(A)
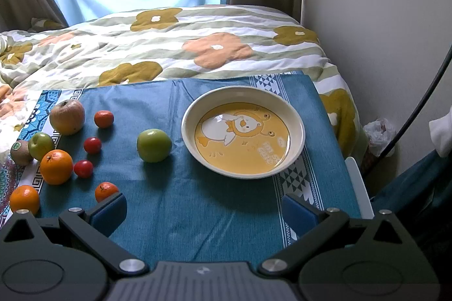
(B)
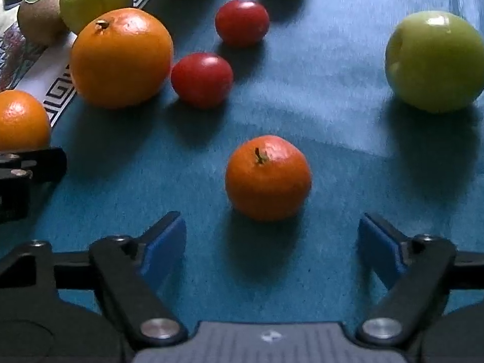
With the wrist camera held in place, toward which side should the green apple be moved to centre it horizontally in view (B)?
left
